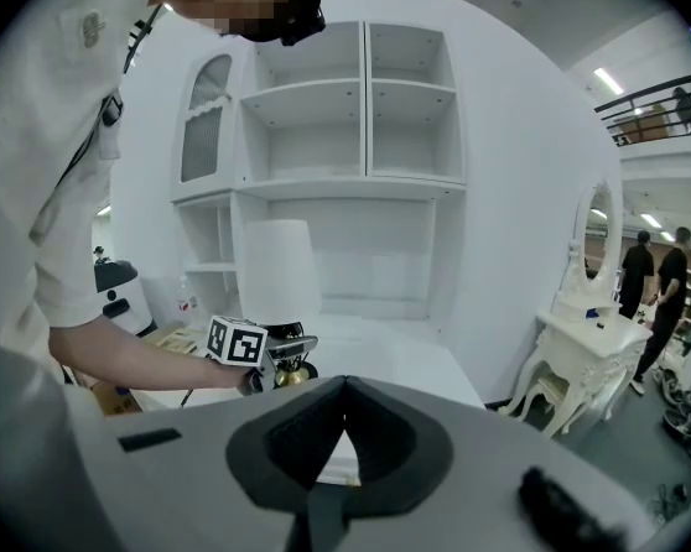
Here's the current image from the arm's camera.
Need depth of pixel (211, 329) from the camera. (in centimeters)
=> 26.5 centimeters, roughly.
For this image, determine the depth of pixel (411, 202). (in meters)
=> Its depth is about 0.709 meters.
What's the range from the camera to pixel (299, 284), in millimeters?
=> Depth: 314 millimeters.
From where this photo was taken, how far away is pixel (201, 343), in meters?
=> It's 0.523 meters away.
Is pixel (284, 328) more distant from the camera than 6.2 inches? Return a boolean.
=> true
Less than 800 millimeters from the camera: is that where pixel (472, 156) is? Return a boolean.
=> true
